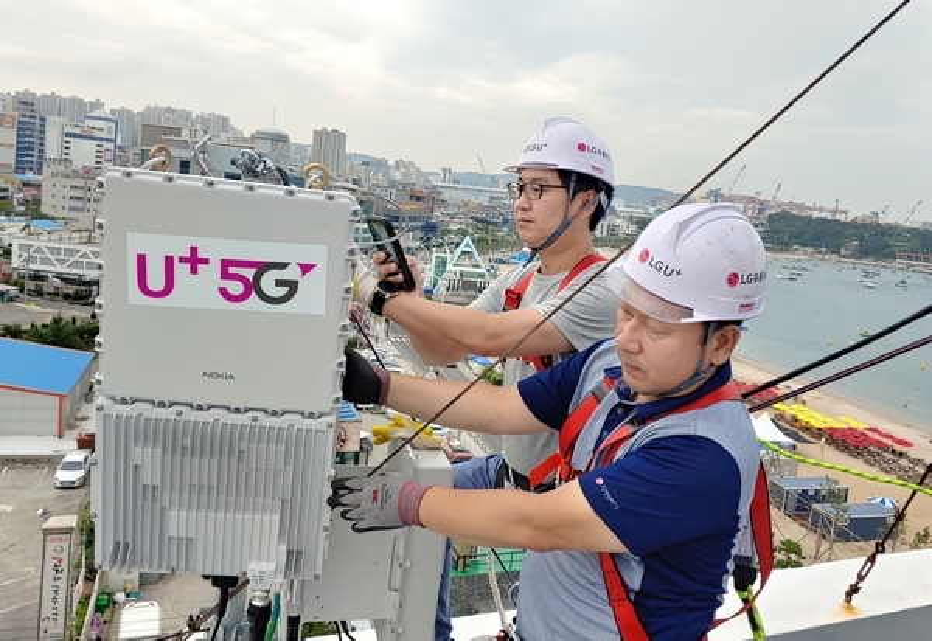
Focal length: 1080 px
is the work glove seen at (378, 502) thinner than 0.2 metres across
Write 1 for yes and 0 for no.
Answer: 1
is the telecom equipment box seen at (219, 373) thinner than 0.9 metres across
Write 1 for yes and 0 for no.
Answer: 1
is the white hard hat seen at (695, 266) thinner than 0.1 metres across
Write 1 for yes and 0 for no.
Answer: 0
Could you work out the distance between the work glove seen at (378, 502) and the white hard hat seen at (695, 266) in metres?
Answer: 0.67 metres.
How much length does the telecom equipment box seen at (219, 373) have in metres?
Answer: 0.66 metres.
Guess how far the handheld device seen at (390, 247) is from the lens. Answer in metres.
Answer: 2.25 metres.
